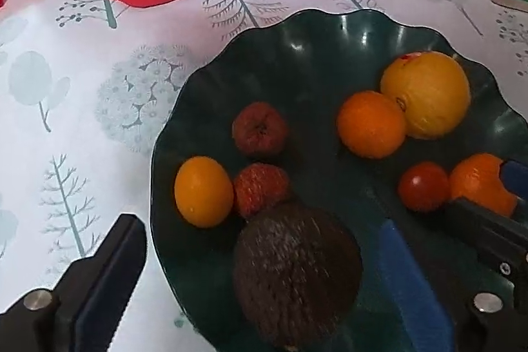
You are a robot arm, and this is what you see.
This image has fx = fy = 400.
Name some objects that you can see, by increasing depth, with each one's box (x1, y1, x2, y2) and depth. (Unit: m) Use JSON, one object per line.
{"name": "dark brown avocado", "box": [233, 202, 362, 351], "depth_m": 0.151}
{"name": "orange fruit", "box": [174, 156, 234, 228], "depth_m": 0.192}
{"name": "dark red lychee", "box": [233, 163, 291, 219], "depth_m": 0.196}
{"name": "red cherry tomato", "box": [397, 161, 450, 212], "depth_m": 0.203}
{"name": "orange fruit", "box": [337, 90, 406, 159], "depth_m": 0.208}
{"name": "orange fruit", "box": [380, 52, 471, 139], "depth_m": 0.211}

